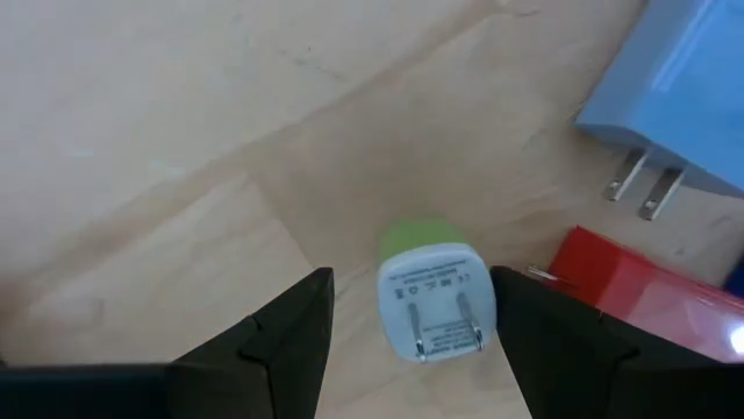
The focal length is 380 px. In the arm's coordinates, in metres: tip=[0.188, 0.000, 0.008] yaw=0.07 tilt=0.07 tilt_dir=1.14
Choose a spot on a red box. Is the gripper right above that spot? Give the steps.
Red box: pixel (634, 292)
Spot straight below the gripper: (409, 278)
Offset right in the image ~ 0.067 m
Offset up in the image ~ -0.005 m
Image right, in the arm's axes = (cos(yaw), sin(yaw)) = (cos(0.07), sin(0.07)) = (0.998, 0.070)
Image up, in the arm's axes = (-sin(yaw), cos(yaw)) = (-0.070, 0.998)
Move = offset right * image right + offset up * image up = 0.067 * (0.998, 0.070) + (-0.005) * (-0.070, 0.998) = (0.067, 0.000) m
Target = tip + move = (0.188, 0.000) + (0.067, 0.000) = (0.255, 0.000) m
Distance to move = sqrt(0.067**2 + 0.000**2) = 0.067 m
Lined up (within 0.02 m)? 0.067 >= 0.02, so no
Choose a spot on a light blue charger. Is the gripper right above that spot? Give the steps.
Light blue charger: pixel (686, 93)
Spot straight below the gripper: (409, 278)
Offset right in the image ~ 0.071 m
Offset up in the image ~ 0.051 m
Image right, in the arm's axes = (cos(yaw), sin(yaw)) = (cos(0.07), sin(0.07)) = (0.998, 0.070)
Image up, in the arm's axes = (-sin(yaw), cos(yaw)) = (-0.070, 0.998)
Move = offset right * image right + offset up * image up = 0.071 * (0.998, 0.070) + 0.051 * (-0.070, 0.998) = (0.067, 0.056) m
Target = tip + move = (0.188, 0.000) + (0.067, 0.056) = (0.255, 0.056) m
Distance to move = sqrt(0.067**2 + 0.056**2) = 0.087 m
Lined up (within 0.02 m)? 0.087 >= 0.02, so no
